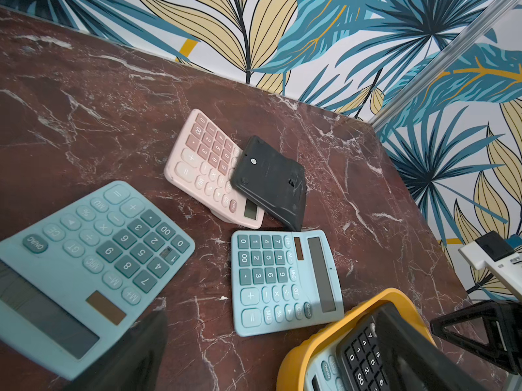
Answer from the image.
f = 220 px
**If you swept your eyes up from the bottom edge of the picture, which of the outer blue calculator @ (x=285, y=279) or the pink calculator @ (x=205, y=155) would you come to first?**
the outer blue calculator

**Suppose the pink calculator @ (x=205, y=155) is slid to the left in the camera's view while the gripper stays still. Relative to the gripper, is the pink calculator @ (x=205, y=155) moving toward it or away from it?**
away from it

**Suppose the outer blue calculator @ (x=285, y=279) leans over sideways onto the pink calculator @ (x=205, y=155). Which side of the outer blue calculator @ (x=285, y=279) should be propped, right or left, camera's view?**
left

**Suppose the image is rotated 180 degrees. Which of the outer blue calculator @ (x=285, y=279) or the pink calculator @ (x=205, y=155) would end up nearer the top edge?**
the outer blue calculator

